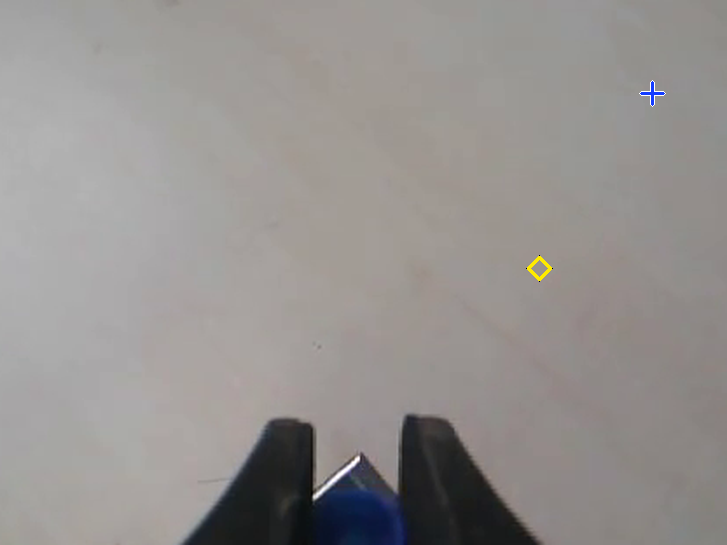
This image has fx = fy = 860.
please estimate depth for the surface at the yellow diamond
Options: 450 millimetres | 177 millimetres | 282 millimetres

282 millimetres

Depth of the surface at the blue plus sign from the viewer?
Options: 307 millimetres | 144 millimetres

307 millimetres

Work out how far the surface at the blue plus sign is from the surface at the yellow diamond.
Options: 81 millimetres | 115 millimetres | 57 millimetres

81 millimetres

